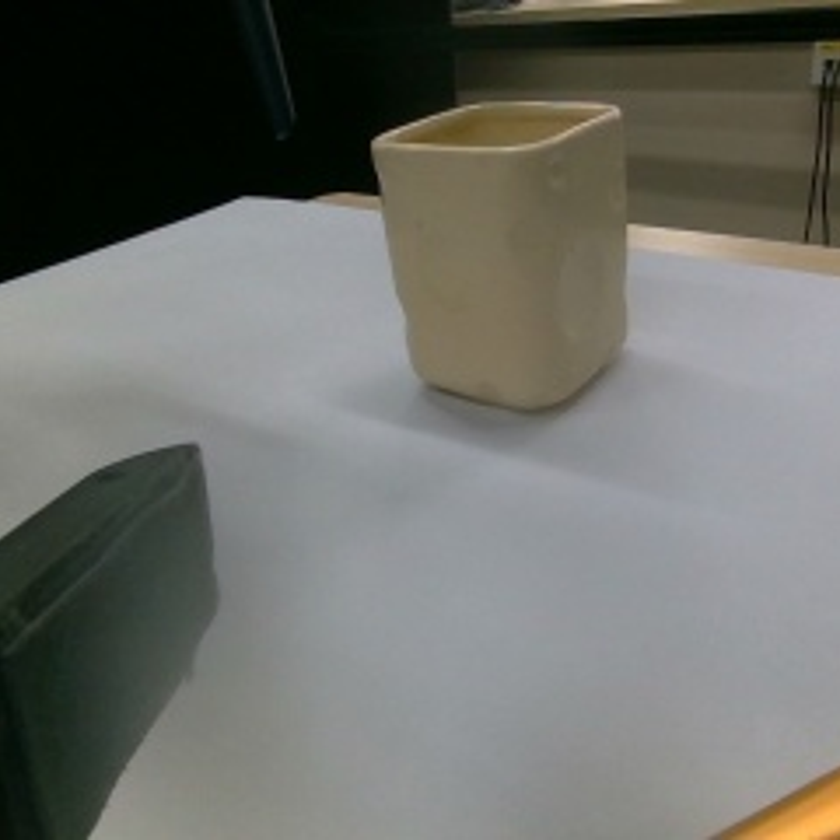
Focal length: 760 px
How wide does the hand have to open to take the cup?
9.6 cm.
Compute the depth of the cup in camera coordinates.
27.4 cm.
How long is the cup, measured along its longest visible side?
13.6 cm.
